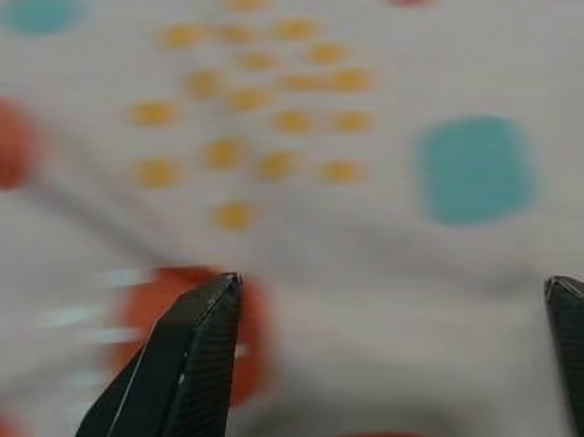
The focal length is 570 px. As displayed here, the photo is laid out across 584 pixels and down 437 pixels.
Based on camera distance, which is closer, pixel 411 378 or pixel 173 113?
pixel 411 378

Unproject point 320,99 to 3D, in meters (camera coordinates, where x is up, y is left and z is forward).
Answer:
(0.026, -0.006, 0.126)

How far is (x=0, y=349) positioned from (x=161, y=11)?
0.081m

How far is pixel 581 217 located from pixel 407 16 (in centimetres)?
6.4

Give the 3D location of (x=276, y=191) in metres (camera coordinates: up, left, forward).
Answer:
(0.005, 0.003, 0.118)

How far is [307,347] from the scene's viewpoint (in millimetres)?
101

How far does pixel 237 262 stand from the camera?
0.112 m

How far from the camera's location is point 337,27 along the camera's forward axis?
136mm

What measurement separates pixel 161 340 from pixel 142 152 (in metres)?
0.051

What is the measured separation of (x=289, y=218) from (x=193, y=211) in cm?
2.0

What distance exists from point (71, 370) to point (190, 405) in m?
0.037

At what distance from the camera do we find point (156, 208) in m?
0.119

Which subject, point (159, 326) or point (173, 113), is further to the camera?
point (173, 113)

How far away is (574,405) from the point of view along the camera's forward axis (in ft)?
0.309

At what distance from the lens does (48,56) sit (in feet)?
0.428

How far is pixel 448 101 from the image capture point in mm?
124

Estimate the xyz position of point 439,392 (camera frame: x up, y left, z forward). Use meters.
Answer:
(-0.030, -0.026, 0.098)

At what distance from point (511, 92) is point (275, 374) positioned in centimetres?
7.9

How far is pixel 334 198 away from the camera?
4.47 inches

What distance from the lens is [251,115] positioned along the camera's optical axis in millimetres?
125

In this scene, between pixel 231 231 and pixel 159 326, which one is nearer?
pixel 159 326
